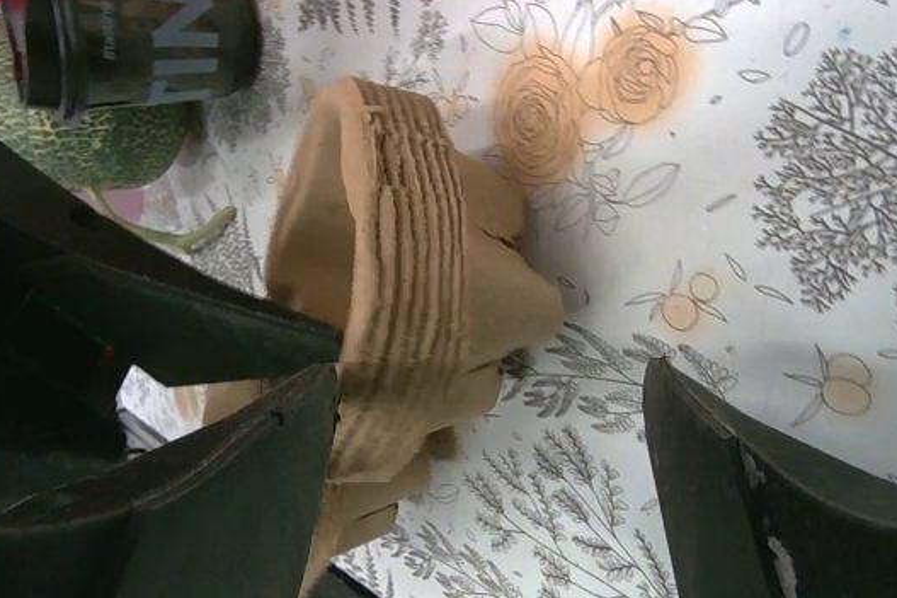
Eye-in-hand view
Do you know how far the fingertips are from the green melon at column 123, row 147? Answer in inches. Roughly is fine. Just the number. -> 13
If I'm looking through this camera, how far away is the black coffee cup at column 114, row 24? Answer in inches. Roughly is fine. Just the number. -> 12
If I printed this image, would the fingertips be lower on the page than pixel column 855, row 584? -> no
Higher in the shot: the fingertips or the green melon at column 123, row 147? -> the green melon at column 123, row 147
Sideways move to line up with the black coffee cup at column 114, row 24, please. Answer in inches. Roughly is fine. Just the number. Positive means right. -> -7
